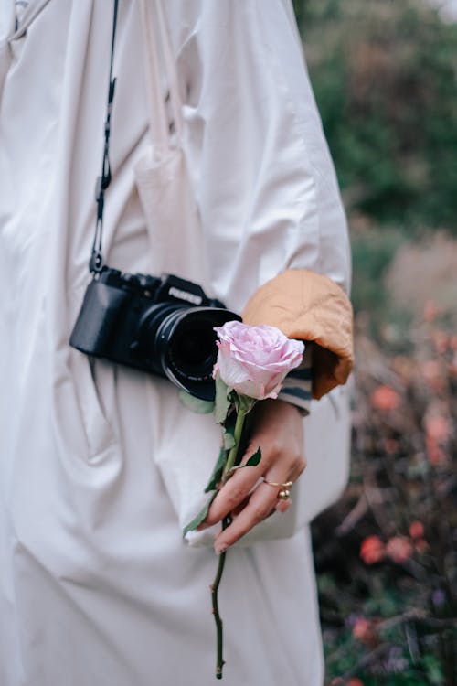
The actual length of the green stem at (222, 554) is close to 8.1 inches.
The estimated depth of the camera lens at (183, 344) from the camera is 36.0 inches.
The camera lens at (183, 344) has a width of 3.2 inches.
